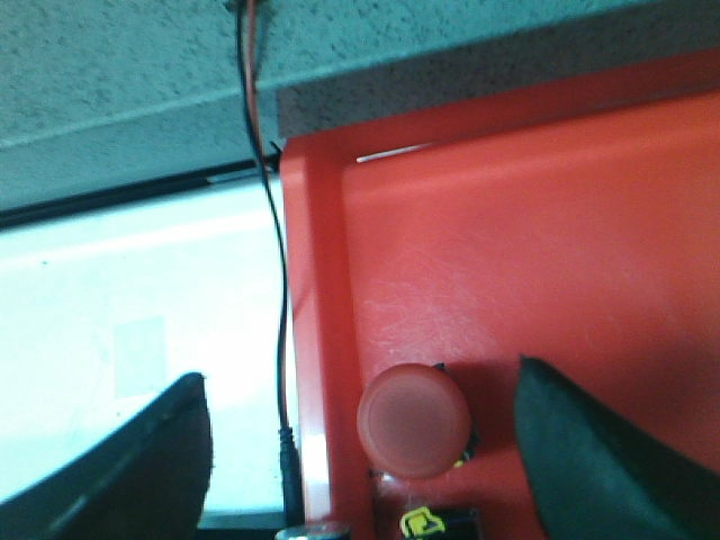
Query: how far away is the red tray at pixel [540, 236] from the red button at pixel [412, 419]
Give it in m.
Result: Around 0.12 m, point to point.
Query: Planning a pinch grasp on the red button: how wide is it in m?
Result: About 0.04 m, judging by the image.
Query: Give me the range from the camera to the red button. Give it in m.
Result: That's 0.19 m.
